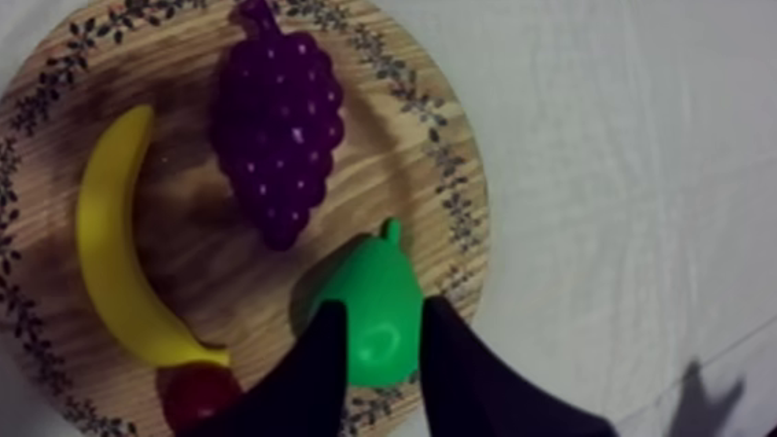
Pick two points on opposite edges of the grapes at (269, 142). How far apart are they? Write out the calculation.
Real size ≈ 10.6 cm
Edge pixels: (247, 217), (302, 31)
Size in pixels = √((302 - 247)² + (217 - 31)²) = 194 px
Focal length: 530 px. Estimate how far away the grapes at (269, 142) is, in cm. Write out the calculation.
Depth = focal length · real size / size in pixels = 530 · 10.6 / 194 = 29.0 cm
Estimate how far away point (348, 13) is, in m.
0.317
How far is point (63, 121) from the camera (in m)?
0.281
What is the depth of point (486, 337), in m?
0.350
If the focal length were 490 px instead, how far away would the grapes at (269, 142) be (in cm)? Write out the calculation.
Depth = focal length · real size / size in pixels = 490 · 10.6 / 194 = 26.8 cm
